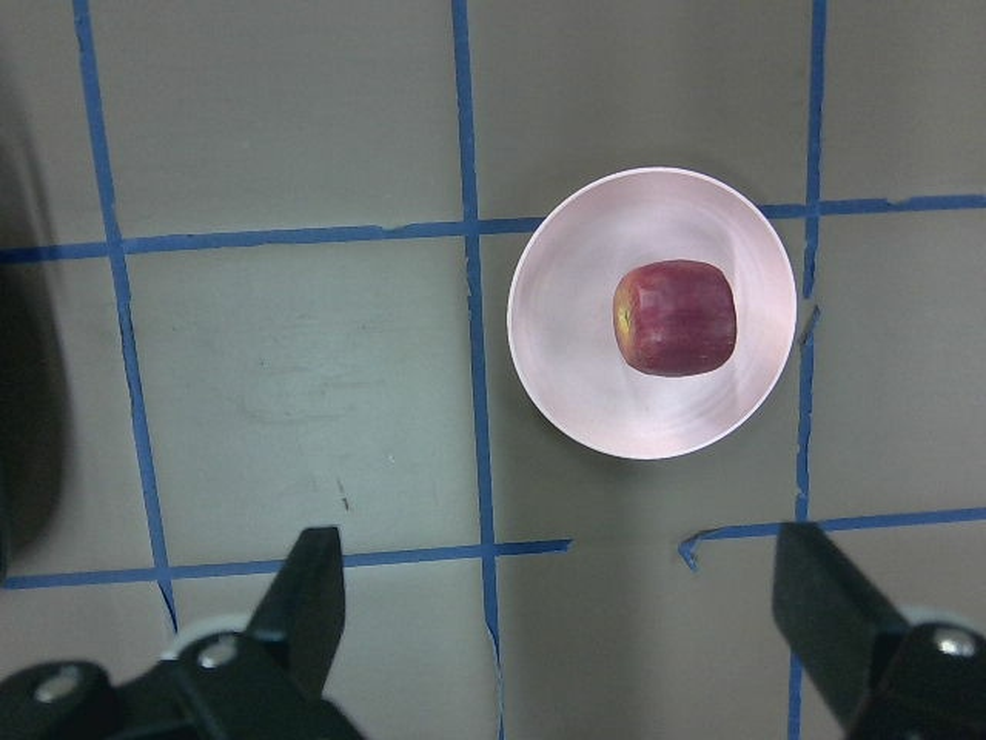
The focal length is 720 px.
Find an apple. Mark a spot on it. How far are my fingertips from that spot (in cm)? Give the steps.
Where the fingertips would meet: pixel (557, 542), depth ≈ 15.9 cm
Apple: pixel (677, 318), depth ≈ 42.9 cm
Ahead = object depth − fingertip depth = 42.9 − 15.9 = 27.0 cm
Right of the fingertips ≈ 9.1 cm
Down from the fingertips ≈ -6.8 cm
Total distance = √(ahead² + right² + down²) = √(27.0² + 9.1² + (-6.8)²) = 29.3 cm
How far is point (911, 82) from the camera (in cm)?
48.8
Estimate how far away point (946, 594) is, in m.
0.564
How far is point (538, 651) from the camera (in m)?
0.552
